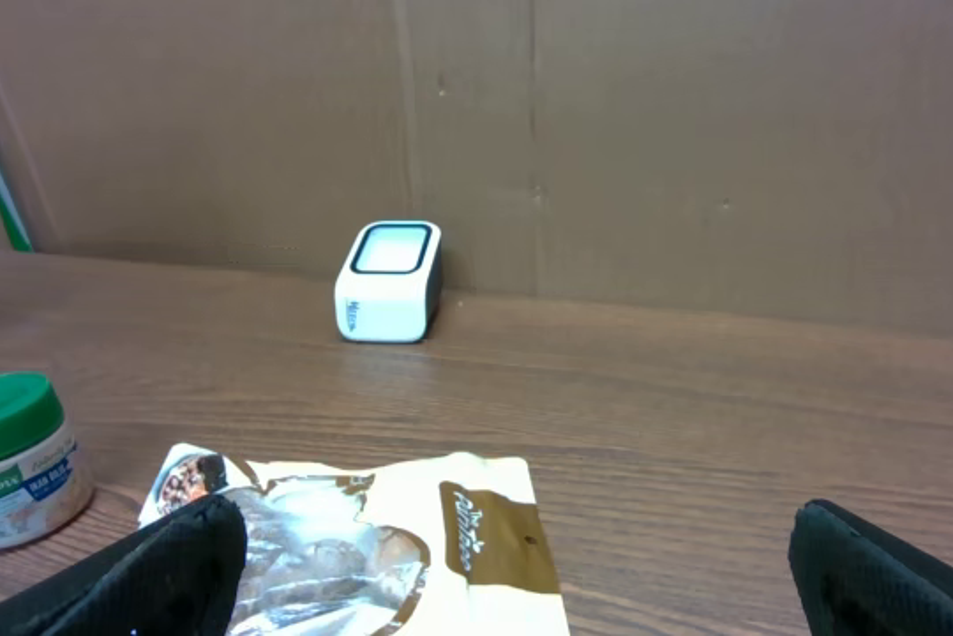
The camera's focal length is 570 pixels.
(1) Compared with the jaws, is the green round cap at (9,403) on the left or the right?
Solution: The green round cap at (9,403)? left.
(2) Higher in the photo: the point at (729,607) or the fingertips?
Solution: In the photo, the fingertips appear higher than the point at (729,607).
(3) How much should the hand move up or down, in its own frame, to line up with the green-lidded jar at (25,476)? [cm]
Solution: Move the gripper 14.5 centimetres down.
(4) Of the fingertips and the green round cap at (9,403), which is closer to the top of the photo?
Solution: The green round cap at (9,403) is nearer the top of the photo than the fingertips.
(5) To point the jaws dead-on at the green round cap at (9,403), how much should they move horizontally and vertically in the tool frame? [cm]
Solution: Move the gripper 29.0 centimetres left and 10.7 centimetres down.
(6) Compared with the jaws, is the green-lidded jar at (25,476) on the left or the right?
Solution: The green-lidded jar at (25,476)? left.
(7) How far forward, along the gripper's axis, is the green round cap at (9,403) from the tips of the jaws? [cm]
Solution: 19.7 centimetres forward.
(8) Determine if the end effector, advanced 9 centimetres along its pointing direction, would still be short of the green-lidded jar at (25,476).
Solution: yes
